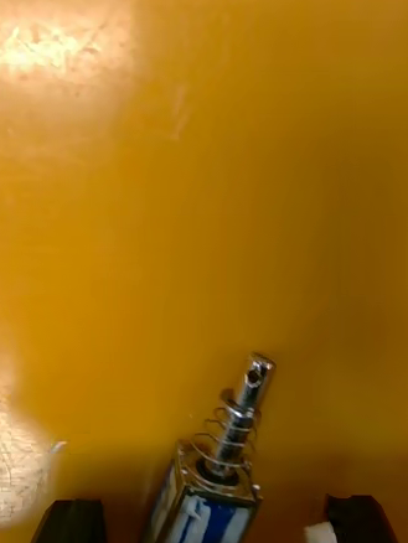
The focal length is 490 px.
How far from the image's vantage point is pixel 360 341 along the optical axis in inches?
3.64

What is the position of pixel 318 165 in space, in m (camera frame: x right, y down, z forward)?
(0.019, -0.018, 0.082)

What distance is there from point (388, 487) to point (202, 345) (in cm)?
5.4

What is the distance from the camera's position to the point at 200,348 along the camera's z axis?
0.090 m

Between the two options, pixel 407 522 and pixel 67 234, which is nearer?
pixel 67 234

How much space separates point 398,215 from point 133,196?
4.6 centimetres

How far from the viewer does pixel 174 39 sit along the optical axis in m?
0.075

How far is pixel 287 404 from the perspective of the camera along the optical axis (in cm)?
9.5

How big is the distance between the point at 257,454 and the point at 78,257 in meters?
0.053

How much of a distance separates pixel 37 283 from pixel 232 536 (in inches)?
2.24

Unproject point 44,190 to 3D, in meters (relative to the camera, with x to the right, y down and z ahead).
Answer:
(-0.026, -0.013, 0.079)

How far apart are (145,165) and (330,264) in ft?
0.120

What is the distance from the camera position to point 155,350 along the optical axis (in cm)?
8.9

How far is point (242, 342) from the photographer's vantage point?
0.090 metres

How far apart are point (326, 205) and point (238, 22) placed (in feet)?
0.106

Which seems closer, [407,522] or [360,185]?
[360,185]

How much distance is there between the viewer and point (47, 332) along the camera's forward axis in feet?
0.283

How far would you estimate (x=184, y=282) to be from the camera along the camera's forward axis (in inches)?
3.38

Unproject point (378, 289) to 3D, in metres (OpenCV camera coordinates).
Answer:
(0.032, 0.003, 0.090)

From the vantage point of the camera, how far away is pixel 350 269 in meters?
0.088
